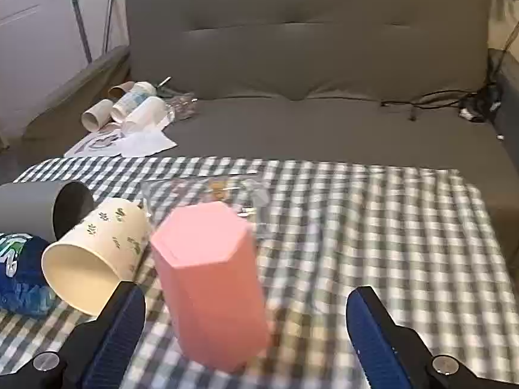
Asked which side of the grey cup at pixel (x=48, y=208) the pink hexagonal cup at pixel (x=205, y=257) is on, which answer would be the truth, left or right?
right
Suppose a detector swapped the horizontal pixel positions of the pink hexagonal cup at pixel (x=205, y=257) and the grey cup at pixel (x=48, y=208), with x growing rightward. Would the x-value it gives the pink hexagonal cup at pixel (x=205, y=257) be too small or too large?
too small
To make 'the grey cup at pixel (x=48, y=208) is ___ the camera than the pink hexagonal cup at pixel (x=205, y=257)' true, which would you put in the blank, closer to or farther from?
farther from
Turning the picture 90 degrees anticlockwise into portrait, which half would hold the white paper cup at pixel (x=98, y=254), the top or bottom?
bottom
If the camera fired its flash, would the grey cup at pixel (x=48, y=208) catch more of that light than the pink hexagonal cup at pixel (x=205, y=257)?
no
